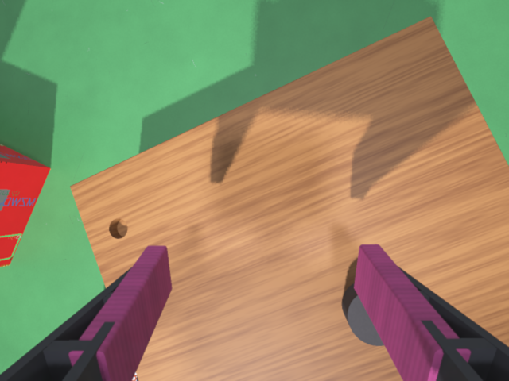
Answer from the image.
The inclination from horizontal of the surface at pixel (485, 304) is 0 degrees.
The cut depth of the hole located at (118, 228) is 0.7 cm.
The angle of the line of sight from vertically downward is 8 degrees.
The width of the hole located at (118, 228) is 1.0 cm.
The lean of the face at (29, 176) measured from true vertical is 0 degrees.
